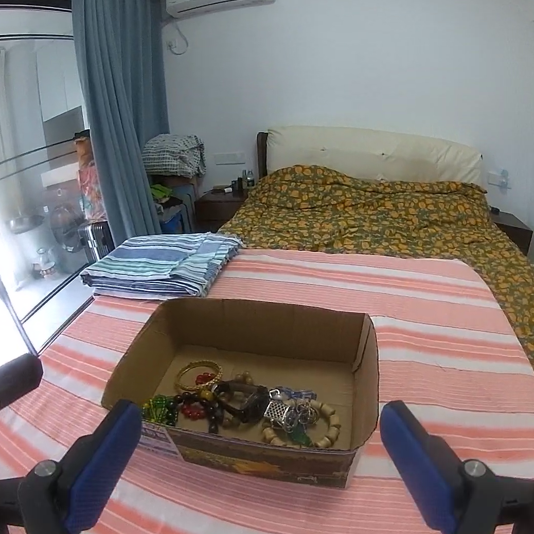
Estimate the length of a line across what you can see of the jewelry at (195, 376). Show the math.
Actual span ~ 7.2 cm
Opposite edges: (174, 385), (220, 366)
Apparent span = sqrt((220 - 174)**2 + (385 - 366)**2) = 50 px
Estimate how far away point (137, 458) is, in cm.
33.7
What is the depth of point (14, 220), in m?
2.236
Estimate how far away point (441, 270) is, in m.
0.654
